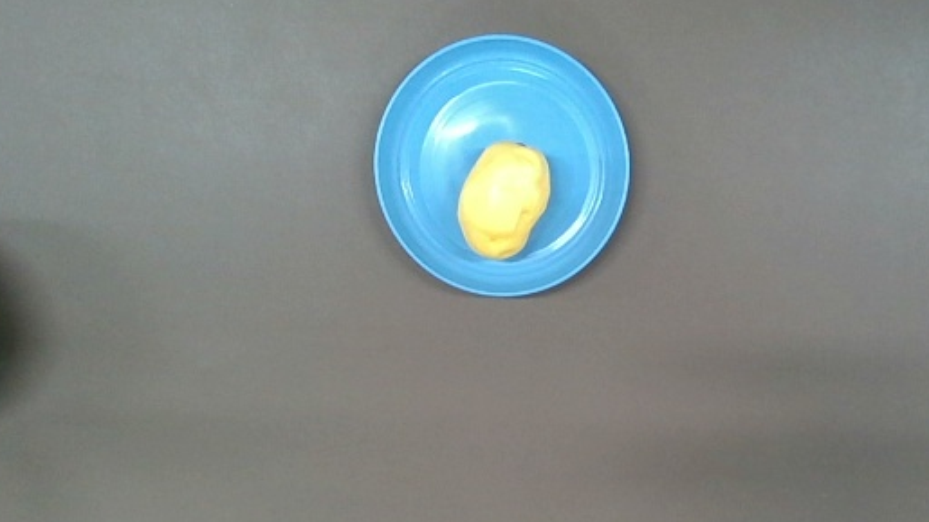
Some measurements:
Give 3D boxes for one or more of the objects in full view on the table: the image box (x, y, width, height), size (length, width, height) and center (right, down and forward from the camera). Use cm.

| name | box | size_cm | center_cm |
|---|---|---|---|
| blue plate | [373, 34, 257, 262] | [19.7, 19.5, 1.6] | [3.1, -7.2, 56.9] |

